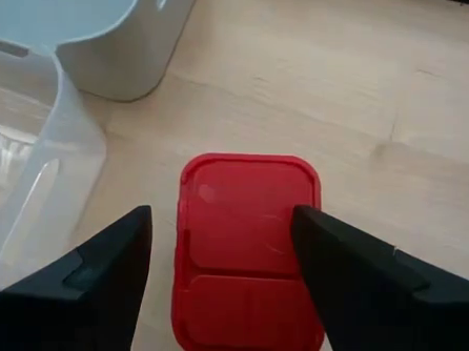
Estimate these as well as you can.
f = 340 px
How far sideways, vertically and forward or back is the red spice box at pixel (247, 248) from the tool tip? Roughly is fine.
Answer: 1 centimetre to the right, 1 centimetre down, 0 centimetres back
